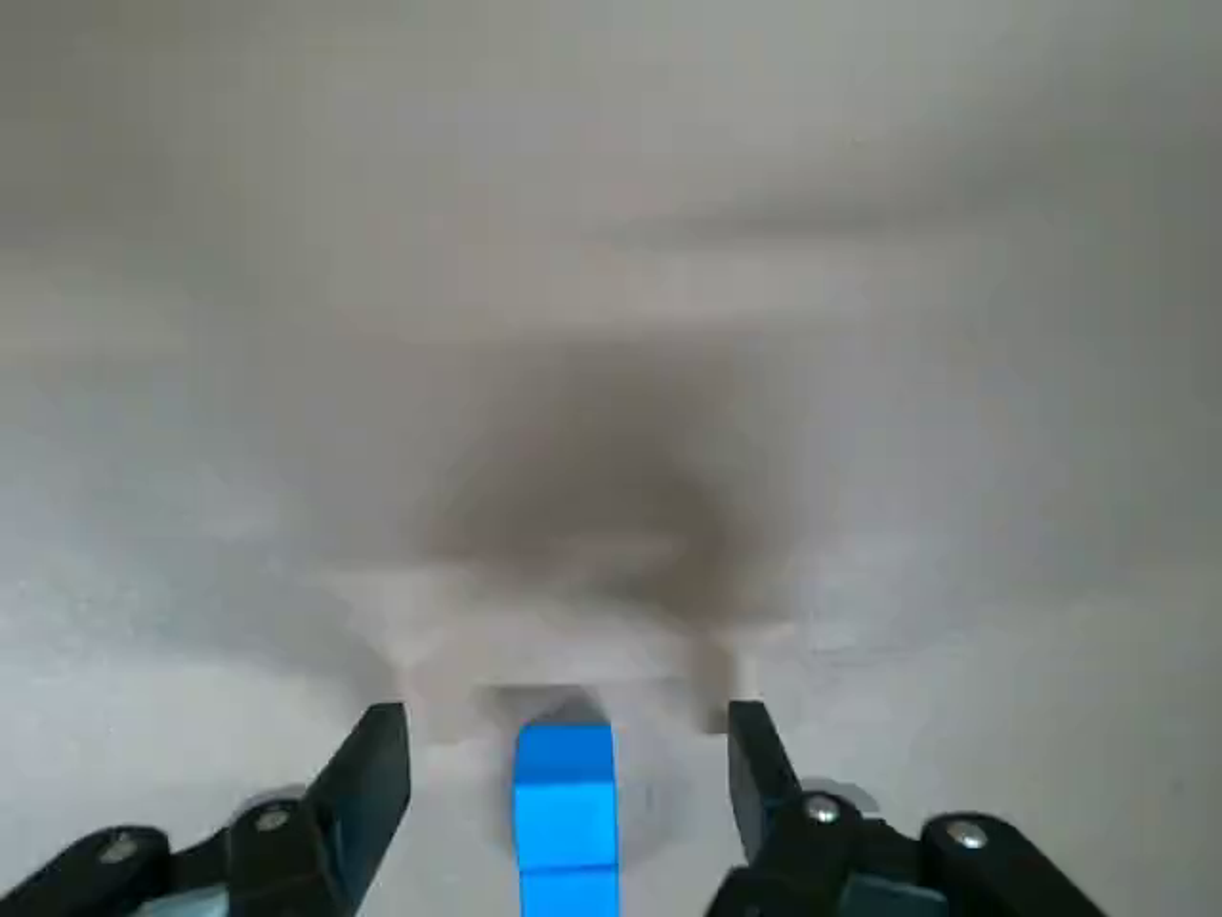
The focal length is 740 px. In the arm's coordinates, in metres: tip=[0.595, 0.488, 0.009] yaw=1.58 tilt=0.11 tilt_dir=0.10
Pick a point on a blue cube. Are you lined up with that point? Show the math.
Blue cube: at (564, 799)
Spot straight below the gripper: (573, 720)
Gap right in the image ≈ -0.001 m
Gap up in the image ≈ -0.005 m
Image right, in the arm's axes = (cos(yaw), sin(yaw)) = (cos(1.58), sin(1.58)) = (-0.009, 1.000)
Image up, in the arm's axes = (-sin(yaw), cos(yaw)) = (-1.000, -0.009)
Move = gap right × image right + gap up × image up = -0.001 × (-0.009, 1.000) + (-0.005) × (-1.000, -0.009) = (0.005, -0.001) m
New position = tip + move = (0.595, 0.488) + (0.005, -0.001) = (0.600, 0.487) m
Length of the move = √(0.005² + (-0.001)²) = 0.005 m
Lined up (within 0.02 m)? 0.005 < 0.02, so yes
